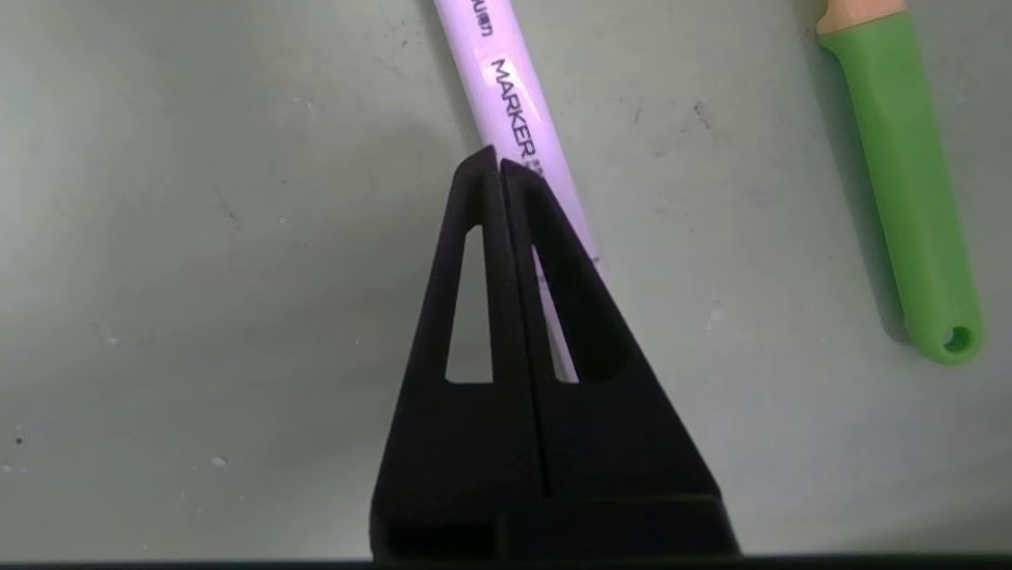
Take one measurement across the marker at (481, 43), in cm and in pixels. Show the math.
Actual span ≈ 1.5 cm
Edge pixels: (452, 54), (520, 30)
Span in pixels = sqrt((520 - 452)^2 + (54 - 30)^2) = 72 px
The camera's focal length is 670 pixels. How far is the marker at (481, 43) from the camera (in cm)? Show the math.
Distance = focal length * actual span / span in pixels = 670 * 1.5 / 72 = 14.0 cm
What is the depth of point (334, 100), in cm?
15.8
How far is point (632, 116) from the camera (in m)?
0.154
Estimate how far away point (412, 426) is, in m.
0.081
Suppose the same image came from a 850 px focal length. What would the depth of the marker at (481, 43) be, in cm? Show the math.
Distance = focal length * actual span / span in pixels = 850 * 1.5 / 72 = 17.7 cm
